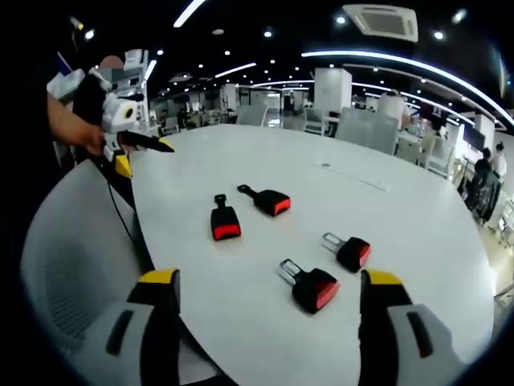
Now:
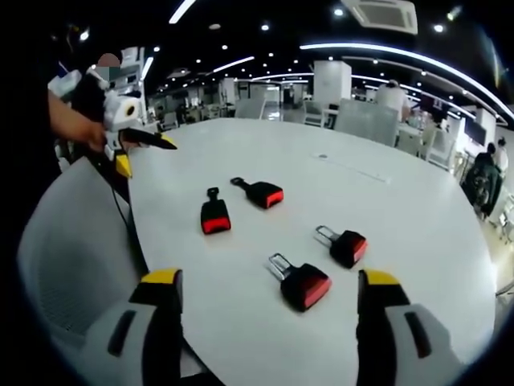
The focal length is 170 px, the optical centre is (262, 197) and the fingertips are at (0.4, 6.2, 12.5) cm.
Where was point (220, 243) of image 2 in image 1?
[230, 249]
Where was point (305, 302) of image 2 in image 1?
[317, 305]
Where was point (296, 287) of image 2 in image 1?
[308, 291]
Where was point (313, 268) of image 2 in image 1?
[323, 272]
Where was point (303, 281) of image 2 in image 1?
[314, 285]
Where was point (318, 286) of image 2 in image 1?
[328, 289]
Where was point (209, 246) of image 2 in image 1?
[219, 252]
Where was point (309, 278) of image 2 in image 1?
[319, 282]
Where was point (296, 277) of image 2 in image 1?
[306, 281]
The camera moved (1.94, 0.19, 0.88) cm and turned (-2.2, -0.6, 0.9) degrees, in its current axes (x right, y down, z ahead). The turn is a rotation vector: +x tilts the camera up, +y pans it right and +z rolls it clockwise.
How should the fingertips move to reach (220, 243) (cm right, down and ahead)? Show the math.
Match in image 1: (230, 249)
Lens distortion: small
Corrected for the turn = (230, 249) rotated by (2.2, 0.6, -0.9) degrees = (233, 242)
Parallax in x = 233 − 220 = 13 px
Pixels from centre = 233 − 262 = -29 px
Depth = (focal length × move right − pixels from centre × move ahead) ÷ parallax = (170 × 1.94 − (-29) × 0.88) ÷ 13 = (329.8 − (-25.52)) ÷ 13 = 355.32 ÷ 13 = 27.3 cm
Right of the camera ≈ -7.1 cm
Down from the camera ≈ 7.8 cm
From the fingertips = (right, down, depth) − fingertips = (-7.1, 7.8, 27.3) − (0.4, 6.2, 12.5) = (-7.5, 1.6, 14.8) cm
Is that point where the fingertips would close? no
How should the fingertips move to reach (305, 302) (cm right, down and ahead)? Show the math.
Match in image 1: (317, 305)
Lens distortion: too large to triangulate
Depth by eye ≈ 15.8 cm
Right of the camera ≈ 4.8 cm
Down from the camera ≈ 11.7 cm
From the fingertips = (right, down, depth) − fingertips = (4.8, 11.7, 15.8) − (0.4, 6.2, 12.5) = (4.4, 5.5, 3.3) cm
Is that point where the fingertips would close? no
